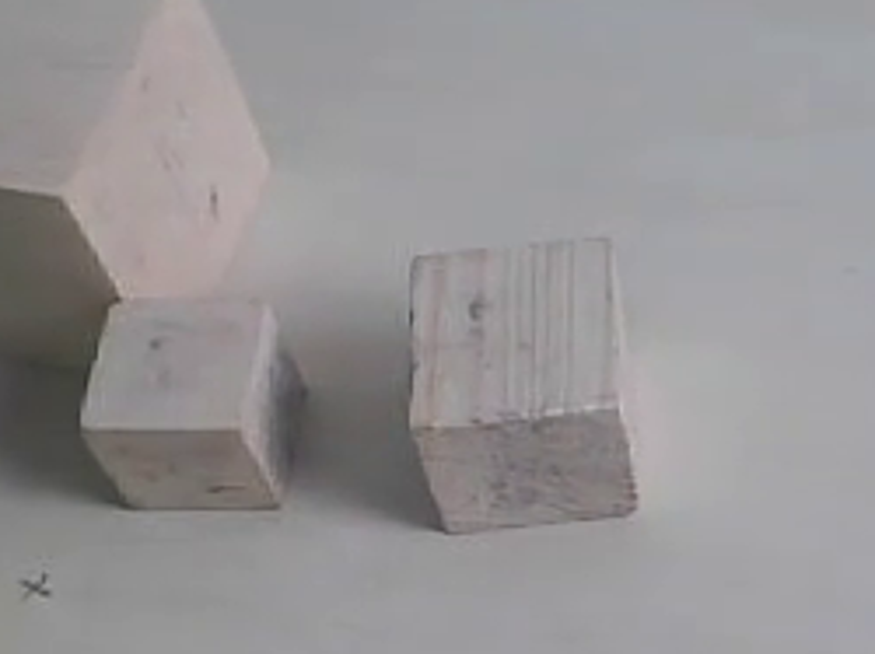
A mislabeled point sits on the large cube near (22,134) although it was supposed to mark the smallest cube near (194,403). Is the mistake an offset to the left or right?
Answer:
left
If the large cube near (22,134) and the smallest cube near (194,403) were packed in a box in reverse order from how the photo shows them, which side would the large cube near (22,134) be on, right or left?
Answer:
right
